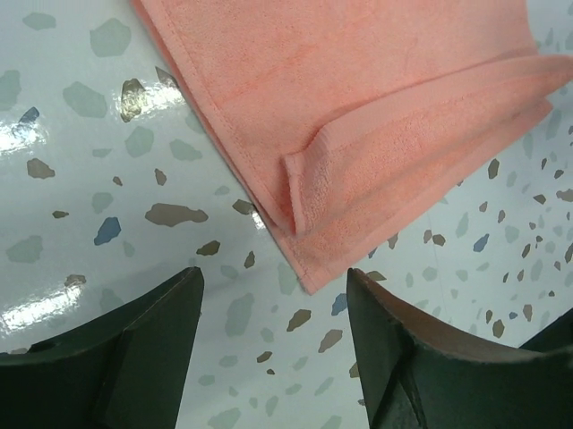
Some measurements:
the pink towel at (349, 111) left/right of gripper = Right.
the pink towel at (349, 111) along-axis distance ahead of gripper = 0.11 m.
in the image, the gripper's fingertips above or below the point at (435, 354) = Above.
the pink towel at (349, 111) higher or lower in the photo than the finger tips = Higher.
